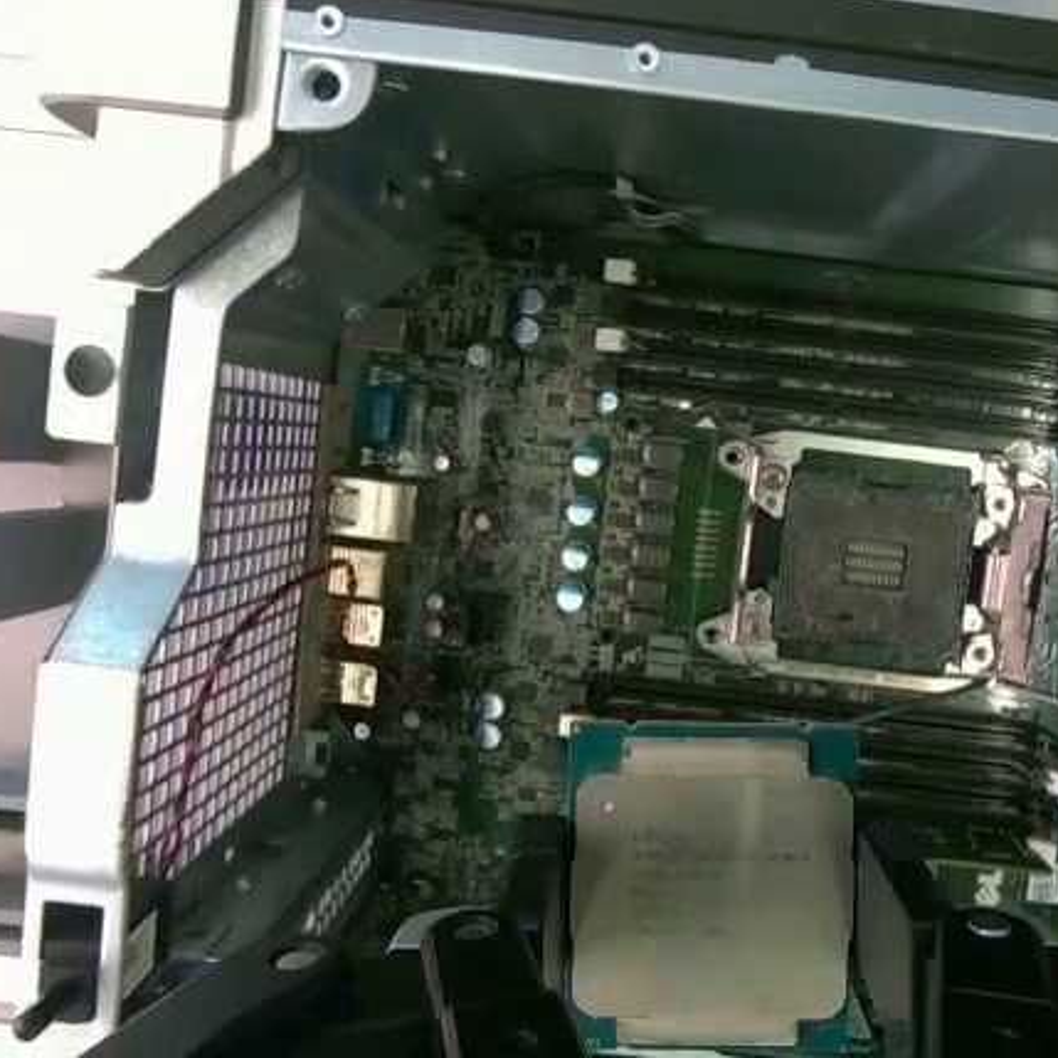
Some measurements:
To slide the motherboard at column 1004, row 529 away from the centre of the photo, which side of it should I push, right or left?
left
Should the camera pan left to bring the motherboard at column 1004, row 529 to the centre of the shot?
no
